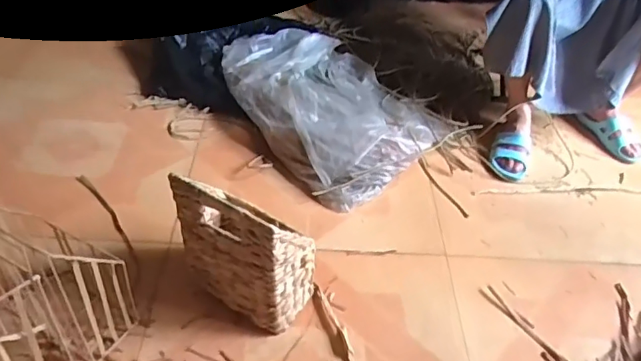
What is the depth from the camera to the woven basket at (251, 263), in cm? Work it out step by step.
Edges: (169, 182), (314, 266)
True size parallel to the image plane: about 29.8 cm
Size in the image = sqrt((314 - 169)^2 + (266 - 182)^2) = 168 px
Focal length: about 530 px
Depth = focal length * true size / size in the image = 530 * 29.8 / 168 = 94.0 cm
